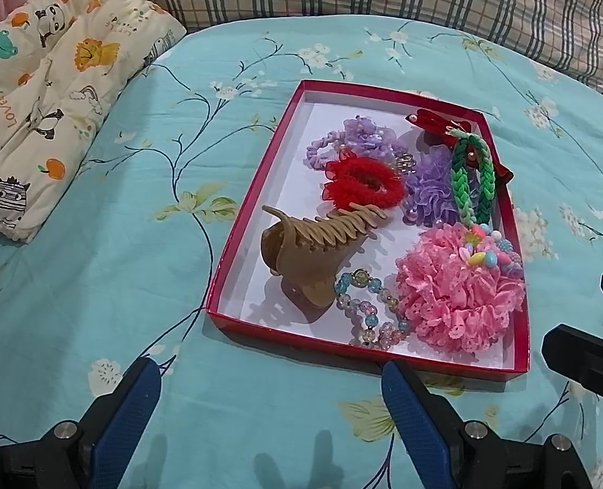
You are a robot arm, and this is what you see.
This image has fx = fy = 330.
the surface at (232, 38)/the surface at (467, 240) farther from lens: the surface at (232, 38)
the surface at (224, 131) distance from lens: 32.8 centimeters
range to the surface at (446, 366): 17.0 centimeters
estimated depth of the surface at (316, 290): 20.7 centimeters
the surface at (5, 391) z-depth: 16.4 centimeters
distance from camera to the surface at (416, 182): 26.2 centimeters
